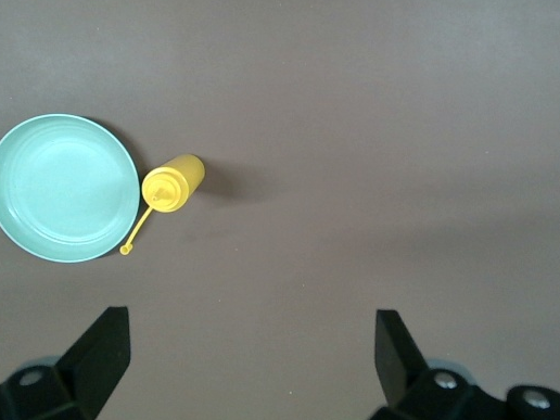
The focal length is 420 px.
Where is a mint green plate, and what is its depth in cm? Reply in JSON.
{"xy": [62, 180], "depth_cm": 56.3}
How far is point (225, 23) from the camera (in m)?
0.539
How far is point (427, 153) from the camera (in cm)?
57.1
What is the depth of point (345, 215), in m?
0.582
